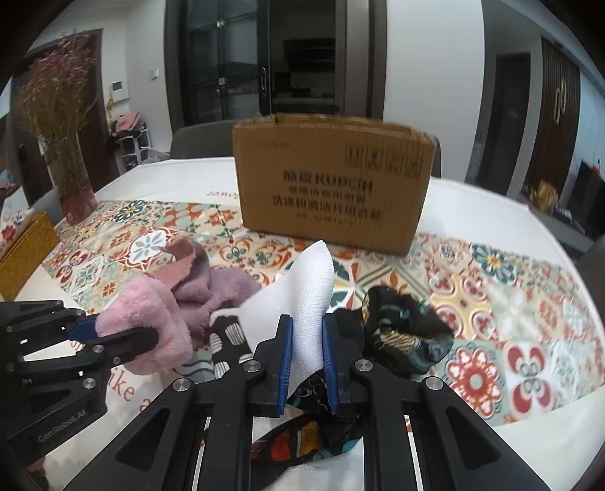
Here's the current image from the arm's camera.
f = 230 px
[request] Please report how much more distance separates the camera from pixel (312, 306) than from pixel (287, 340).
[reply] 0.9 in
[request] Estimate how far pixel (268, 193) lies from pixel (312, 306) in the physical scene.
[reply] 8.0 in
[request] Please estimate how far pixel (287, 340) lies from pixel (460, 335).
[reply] 8.1 in
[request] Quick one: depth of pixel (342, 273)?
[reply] 10.6 in
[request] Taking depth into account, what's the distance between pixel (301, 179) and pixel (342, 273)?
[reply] 4.6 in
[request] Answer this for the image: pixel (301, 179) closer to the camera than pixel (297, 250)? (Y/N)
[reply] Y
